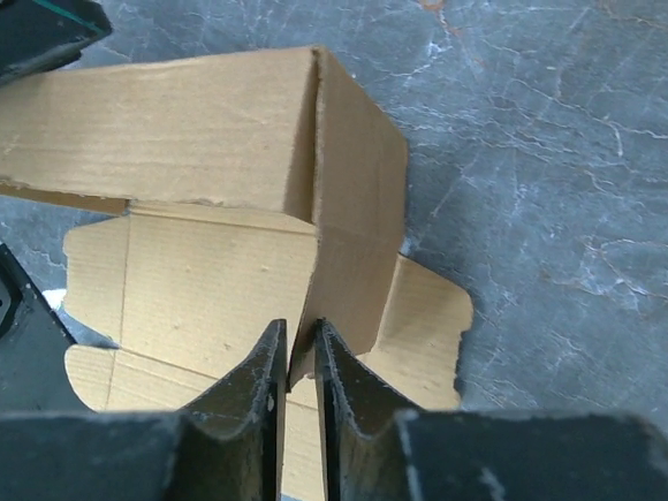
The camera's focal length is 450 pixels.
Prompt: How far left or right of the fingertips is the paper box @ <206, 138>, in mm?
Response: 27 to the left

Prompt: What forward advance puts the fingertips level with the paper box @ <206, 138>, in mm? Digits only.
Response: 36

